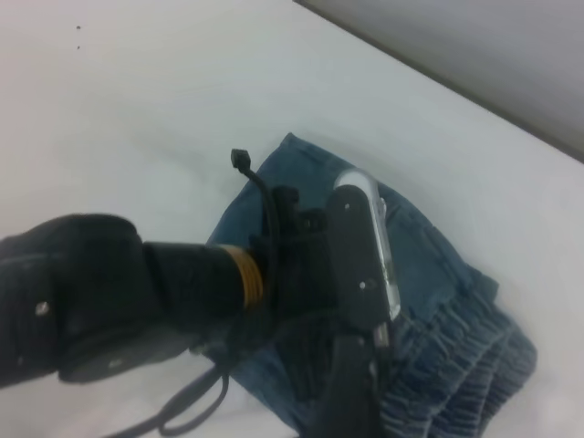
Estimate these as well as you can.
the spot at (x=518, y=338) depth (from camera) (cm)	45.9
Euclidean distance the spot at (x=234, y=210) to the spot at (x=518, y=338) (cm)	26.6
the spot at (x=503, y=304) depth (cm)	47.4
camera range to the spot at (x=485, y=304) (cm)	46.6
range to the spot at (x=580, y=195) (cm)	49.6
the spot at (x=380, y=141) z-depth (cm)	54.1
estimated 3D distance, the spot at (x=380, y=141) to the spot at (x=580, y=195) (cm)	18.3
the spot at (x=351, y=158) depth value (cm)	54.1
